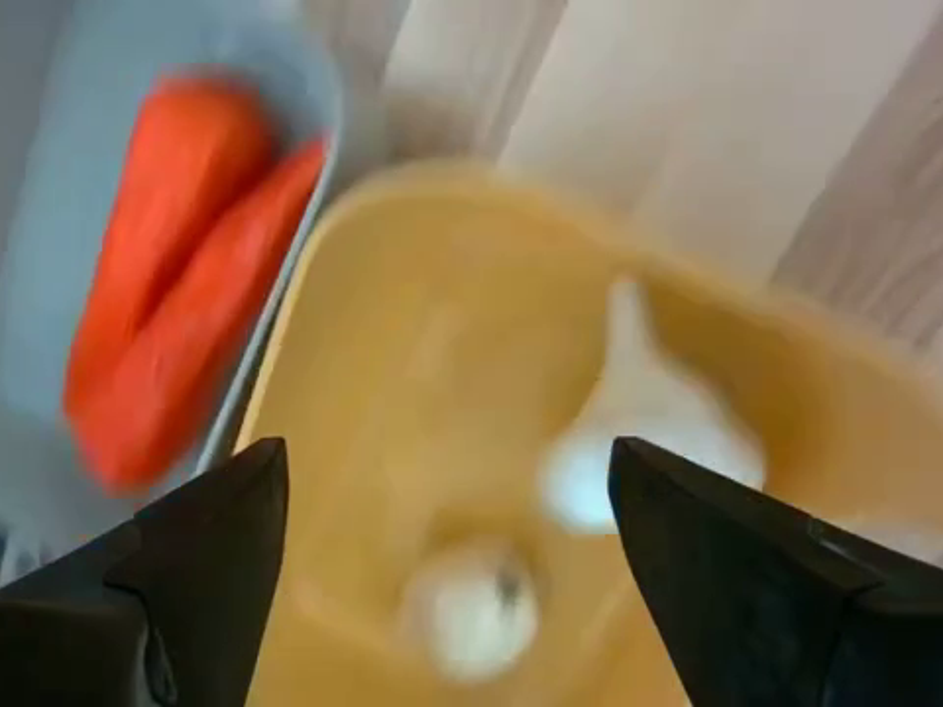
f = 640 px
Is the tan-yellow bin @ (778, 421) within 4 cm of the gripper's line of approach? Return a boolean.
False
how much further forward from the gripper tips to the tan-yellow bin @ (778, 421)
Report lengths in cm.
That'd be 6.8 cm.
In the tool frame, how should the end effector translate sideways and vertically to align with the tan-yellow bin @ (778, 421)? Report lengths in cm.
It's 10.1 cm to the right and 2.3 cm down in the gripper's frame.
